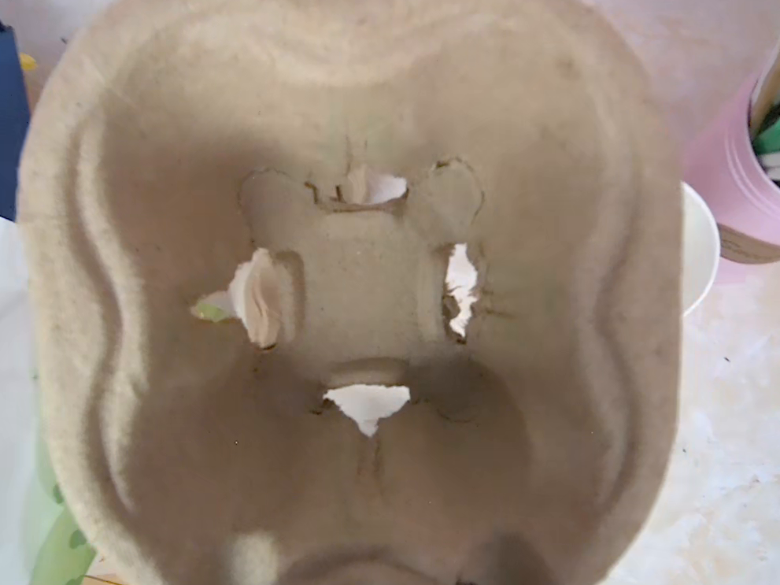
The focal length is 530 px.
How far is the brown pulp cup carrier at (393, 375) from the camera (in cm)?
8.7
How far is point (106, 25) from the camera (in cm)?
8.3
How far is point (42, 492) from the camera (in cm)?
27.5
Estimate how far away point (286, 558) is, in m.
0.096
